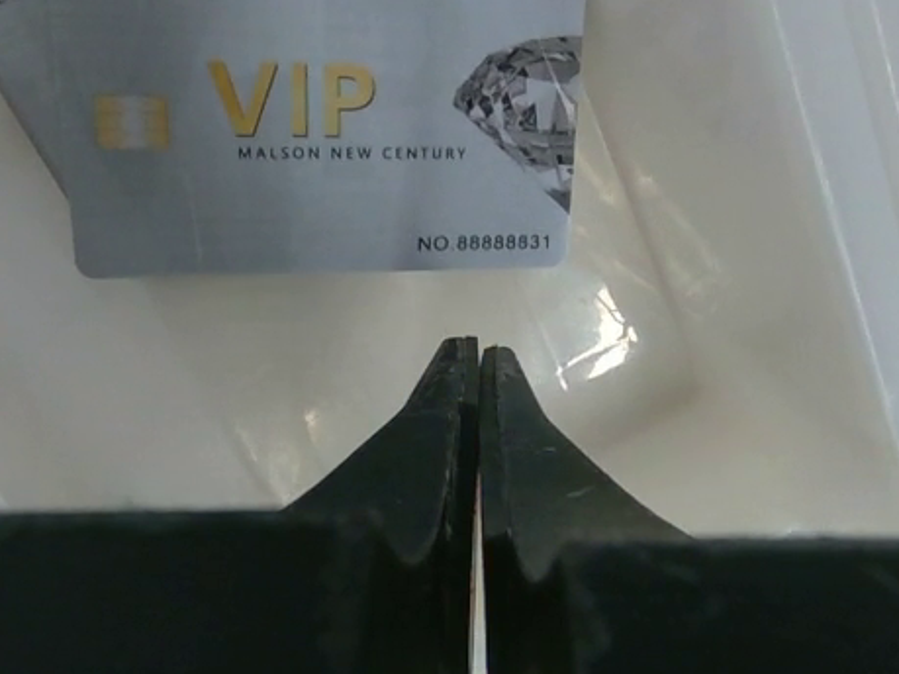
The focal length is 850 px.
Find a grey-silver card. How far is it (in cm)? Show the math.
Location: (308, 106)
Opposite edges: (18, 103), (574, 131)
Apparent size = sqrt((574 - 18)^2 + (131 - 103)^2) = 557 px
Actual size ≈ 8.9 cm
Depth = focal length * actual size / apparent size = 850 * 8.9 / 557 = 13.6 cm
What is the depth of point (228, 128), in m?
0.134
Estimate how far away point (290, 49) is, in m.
0.133
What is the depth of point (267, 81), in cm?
13.3
